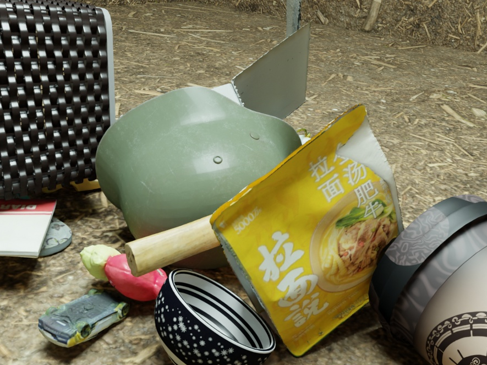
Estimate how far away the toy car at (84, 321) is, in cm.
52.6
